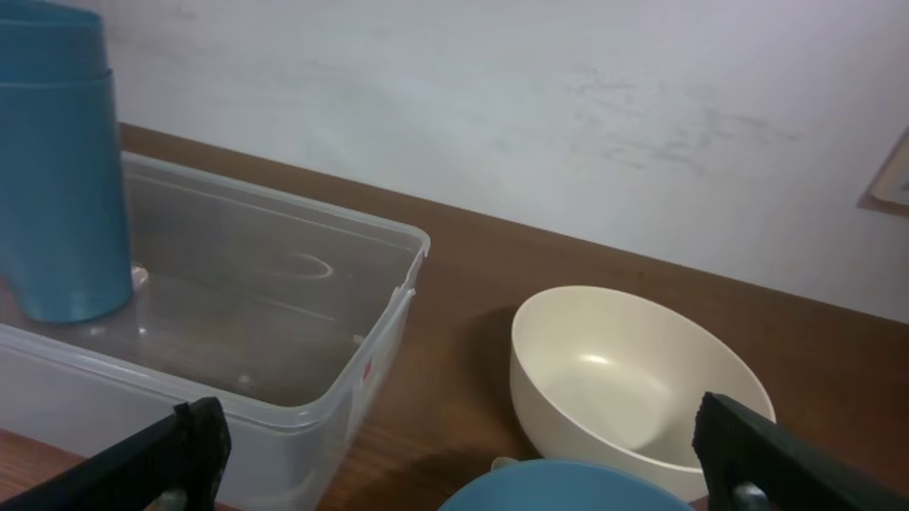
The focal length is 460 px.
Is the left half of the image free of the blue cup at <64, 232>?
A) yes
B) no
B
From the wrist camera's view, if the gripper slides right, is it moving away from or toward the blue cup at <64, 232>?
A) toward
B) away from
B
